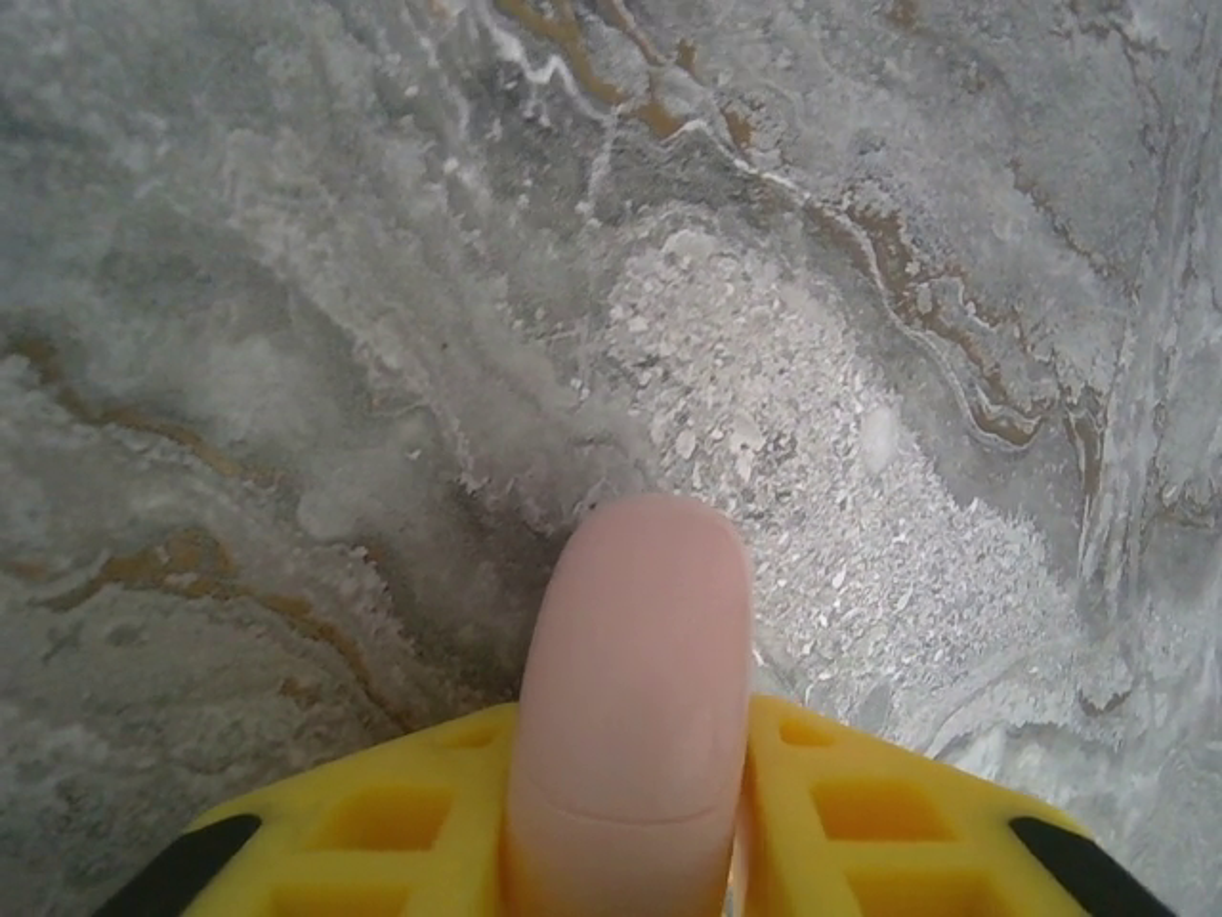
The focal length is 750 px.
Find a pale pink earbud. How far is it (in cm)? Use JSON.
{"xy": [625, 774], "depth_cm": 6.0}
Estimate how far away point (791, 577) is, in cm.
12.7
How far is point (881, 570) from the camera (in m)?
0.143
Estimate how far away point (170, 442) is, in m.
0.070
